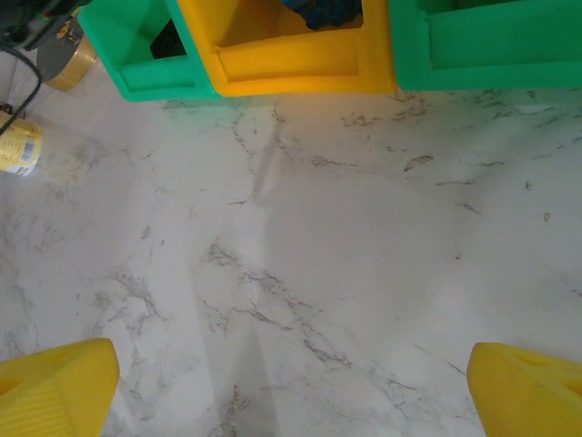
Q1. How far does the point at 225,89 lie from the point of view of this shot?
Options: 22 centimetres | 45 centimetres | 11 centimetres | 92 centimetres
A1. 22 centimetres

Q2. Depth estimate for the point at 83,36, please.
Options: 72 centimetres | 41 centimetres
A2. 41 centimetres

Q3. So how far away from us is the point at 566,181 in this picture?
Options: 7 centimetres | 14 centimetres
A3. 14 centimetres

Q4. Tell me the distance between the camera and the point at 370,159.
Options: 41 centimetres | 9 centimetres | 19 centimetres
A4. 19 centimetres

